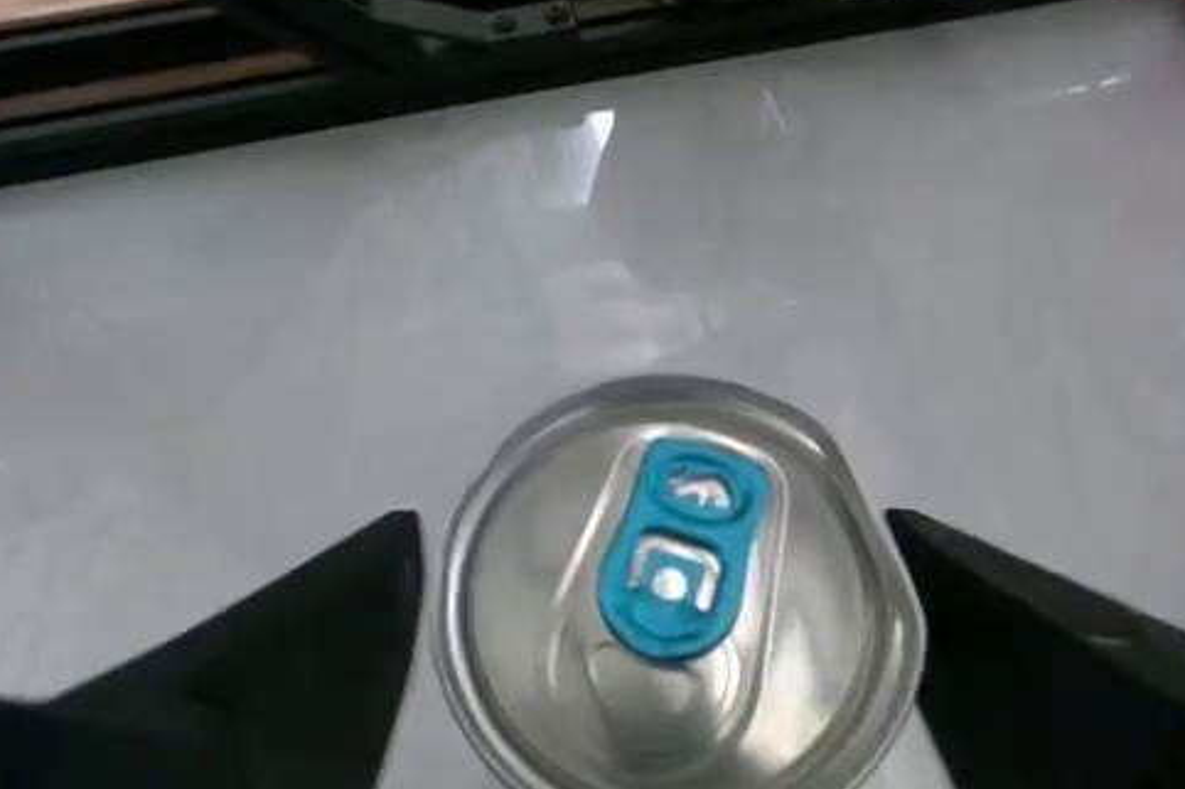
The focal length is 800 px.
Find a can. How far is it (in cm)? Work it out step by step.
Location: (682, 623)
Opposite edges: (464, 729), (868, 514)
Size in pixels = sqrt((868 - 464)^2 + (729 - 514)^2) = 458 px
True size: about 5.1 cm
Distance = focal length * true size / size in pixels = 800 * 5.1 / 458 = 8.9 cm
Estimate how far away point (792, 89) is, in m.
0.323
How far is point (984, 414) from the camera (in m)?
0.249
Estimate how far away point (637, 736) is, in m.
0.083
